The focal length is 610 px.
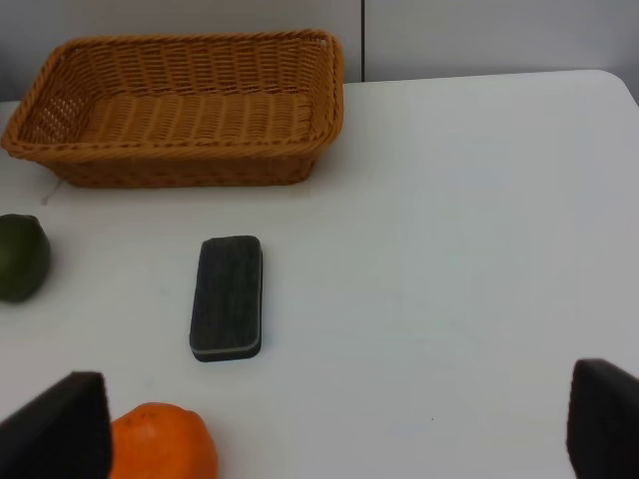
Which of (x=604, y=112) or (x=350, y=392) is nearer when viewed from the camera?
(x=350, y=392)

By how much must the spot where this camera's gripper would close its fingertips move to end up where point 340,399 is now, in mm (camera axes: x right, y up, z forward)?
(10, -77, 290)

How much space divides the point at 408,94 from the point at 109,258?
0.348 metres

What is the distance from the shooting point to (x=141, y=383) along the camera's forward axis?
42.5 centimetres

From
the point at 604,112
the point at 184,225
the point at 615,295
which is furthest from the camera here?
the point at 604,112

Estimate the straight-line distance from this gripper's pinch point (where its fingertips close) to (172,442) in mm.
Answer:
247

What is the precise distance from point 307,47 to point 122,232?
268mm

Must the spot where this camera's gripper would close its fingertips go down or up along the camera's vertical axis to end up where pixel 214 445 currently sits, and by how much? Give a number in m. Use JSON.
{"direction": "down", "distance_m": 0.092}

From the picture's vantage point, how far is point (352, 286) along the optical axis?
1.557 feet

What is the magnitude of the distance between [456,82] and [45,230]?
43.6 centimetres

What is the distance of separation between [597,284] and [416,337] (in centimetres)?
14.8

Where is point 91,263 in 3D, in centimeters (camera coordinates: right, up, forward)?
(-18.9, -1.9, 50.1)

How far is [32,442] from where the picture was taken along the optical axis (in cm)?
9.2

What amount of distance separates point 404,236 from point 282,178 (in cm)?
12.3

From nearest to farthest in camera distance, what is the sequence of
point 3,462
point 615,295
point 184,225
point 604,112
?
1. point 3,462
2. point 615,295
3. point 184,225
4. point 604,112

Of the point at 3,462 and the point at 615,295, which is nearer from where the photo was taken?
the point at 3,462

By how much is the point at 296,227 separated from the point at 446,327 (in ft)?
0.512

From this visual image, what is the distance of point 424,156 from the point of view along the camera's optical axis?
1.895 ft

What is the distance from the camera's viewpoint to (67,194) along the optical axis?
1.835 feet

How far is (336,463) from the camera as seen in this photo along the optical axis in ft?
1.252

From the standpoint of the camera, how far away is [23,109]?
550 millimetres

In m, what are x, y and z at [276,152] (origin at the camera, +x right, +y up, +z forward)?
(-0.037, 0.072, 0.490)

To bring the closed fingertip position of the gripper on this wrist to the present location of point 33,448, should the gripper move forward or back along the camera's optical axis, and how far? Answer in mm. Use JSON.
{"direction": "back", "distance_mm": 28}

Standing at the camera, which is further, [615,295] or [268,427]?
[615,295]

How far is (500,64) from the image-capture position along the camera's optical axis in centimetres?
68.4

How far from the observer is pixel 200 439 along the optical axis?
1.146ft

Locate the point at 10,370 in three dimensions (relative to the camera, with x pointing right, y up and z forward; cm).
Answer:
(-22.1, -9.2, 43.6)
